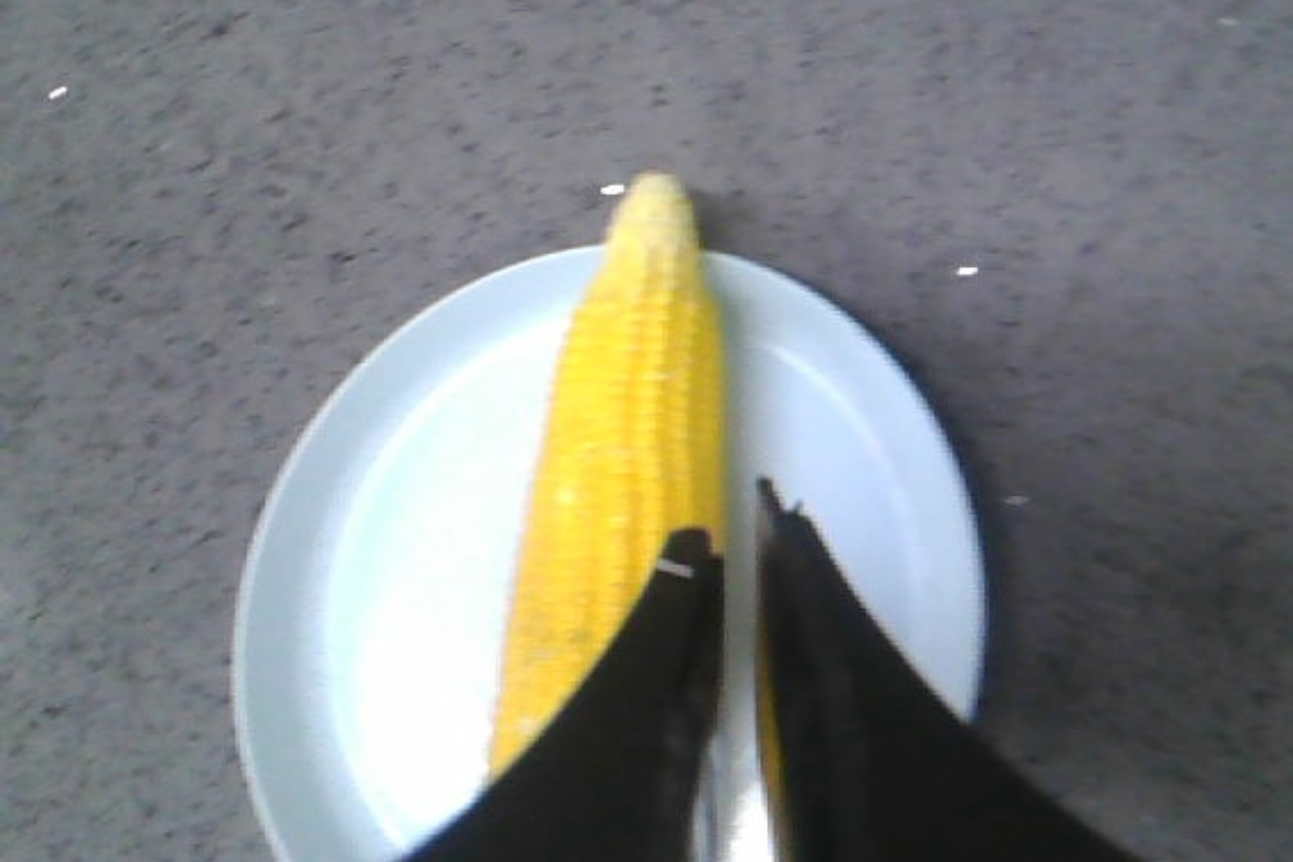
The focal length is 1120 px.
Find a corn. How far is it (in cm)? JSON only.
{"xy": [631, 465], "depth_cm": 25.2}
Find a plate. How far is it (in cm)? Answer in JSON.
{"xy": [378, 572], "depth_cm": 29.9}
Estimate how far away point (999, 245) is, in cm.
30.2
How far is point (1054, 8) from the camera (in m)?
0.32
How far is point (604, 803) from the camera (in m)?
0.07
